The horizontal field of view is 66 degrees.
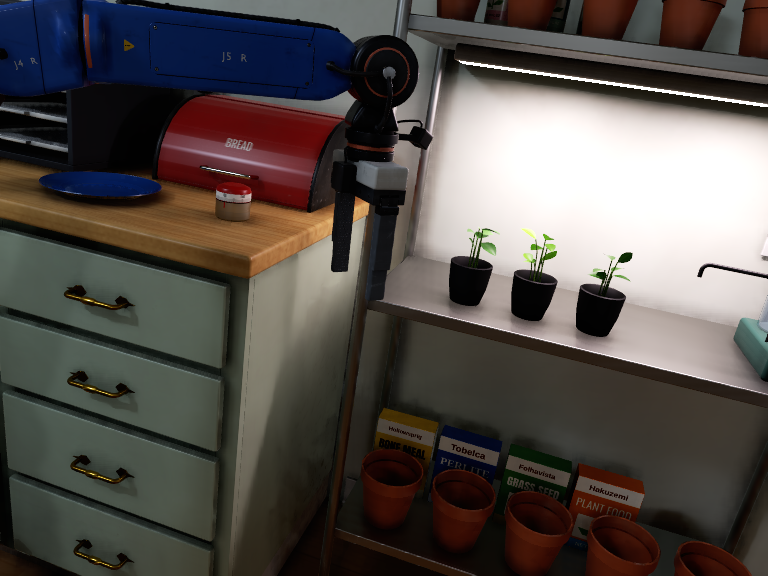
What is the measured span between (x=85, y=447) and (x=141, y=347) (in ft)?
0.850

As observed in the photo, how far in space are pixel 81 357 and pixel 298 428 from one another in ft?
1.623

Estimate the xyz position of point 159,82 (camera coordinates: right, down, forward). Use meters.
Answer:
(-0.249, -0.228, 0.657)

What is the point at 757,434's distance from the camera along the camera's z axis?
1.371 metres

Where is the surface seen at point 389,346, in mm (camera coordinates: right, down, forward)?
(14, 152, 1539)

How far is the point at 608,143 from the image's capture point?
128.9 centimetres

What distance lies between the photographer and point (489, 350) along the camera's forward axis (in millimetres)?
1501

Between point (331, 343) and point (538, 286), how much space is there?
0.564 metres

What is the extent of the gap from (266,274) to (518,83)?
72.1 cm

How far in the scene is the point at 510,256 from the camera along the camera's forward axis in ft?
4.655

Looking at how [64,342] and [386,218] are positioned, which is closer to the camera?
[386,218]

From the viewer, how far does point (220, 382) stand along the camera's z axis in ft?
3.285

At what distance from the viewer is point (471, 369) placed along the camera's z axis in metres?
1.530

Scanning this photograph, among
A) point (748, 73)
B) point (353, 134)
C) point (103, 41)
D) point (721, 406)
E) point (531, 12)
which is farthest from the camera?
point (721, 406)

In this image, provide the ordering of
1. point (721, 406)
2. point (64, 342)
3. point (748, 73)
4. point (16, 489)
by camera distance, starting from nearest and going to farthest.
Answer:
1. point (748, 73)
2. point (64, 342)
3. point (16, 489)
4. point (721, 406)

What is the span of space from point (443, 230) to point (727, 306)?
65.5 cm

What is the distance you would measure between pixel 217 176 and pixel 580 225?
2.667ft

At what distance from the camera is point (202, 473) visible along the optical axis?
1068mm

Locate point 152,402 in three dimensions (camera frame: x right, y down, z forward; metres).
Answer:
(-0.412, 0.204, 1.054)

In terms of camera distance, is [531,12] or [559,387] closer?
[531,12]

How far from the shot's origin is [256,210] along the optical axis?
1172mm

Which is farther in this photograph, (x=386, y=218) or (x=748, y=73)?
(x=748, y=73)

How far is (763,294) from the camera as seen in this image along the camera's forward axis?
1.285 metres
